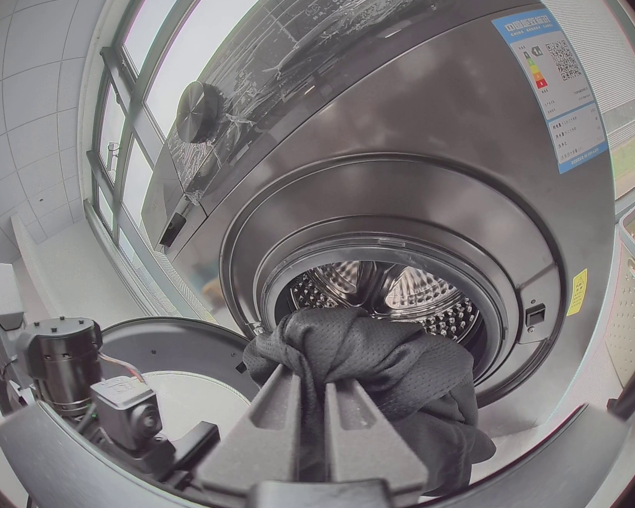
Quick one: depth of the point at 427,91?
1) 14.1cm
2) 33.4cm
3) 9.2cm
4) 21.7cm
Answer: 3) 9.2cm
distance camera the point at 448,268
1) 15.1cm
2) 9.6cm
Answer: 1) 15.1cm
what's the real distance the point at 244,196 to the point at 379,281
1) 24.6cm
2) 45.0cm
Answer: 2) 45.0cm
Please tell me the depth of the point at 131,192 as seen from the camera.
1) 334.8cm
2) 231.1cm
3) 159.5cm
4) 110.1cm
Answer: 3) 159.5cm
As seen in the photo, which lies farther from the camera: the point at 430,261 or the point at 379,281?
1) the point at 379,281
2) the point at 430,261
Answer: 1) the point at 379,281
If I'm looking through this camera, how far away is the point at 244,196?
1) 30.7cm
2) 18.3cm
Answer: 2) 18.3cm
